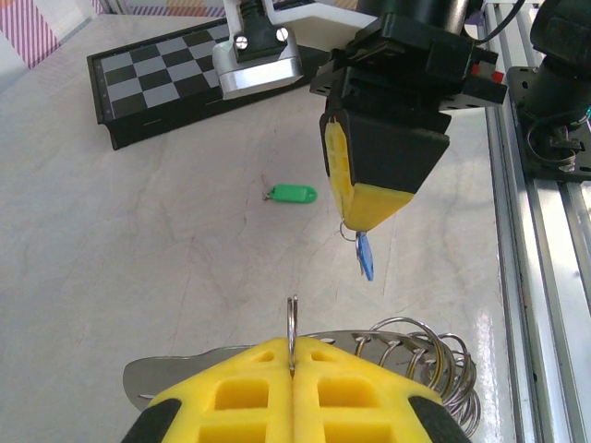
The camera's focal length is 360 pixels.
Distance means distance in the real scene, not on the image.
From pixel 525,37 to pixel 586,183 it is 301 mm.
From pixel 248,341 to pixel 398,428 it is 244 mm.
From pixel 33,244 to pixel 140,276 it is 133 mm.
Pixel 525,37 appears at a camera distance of 532 mm.
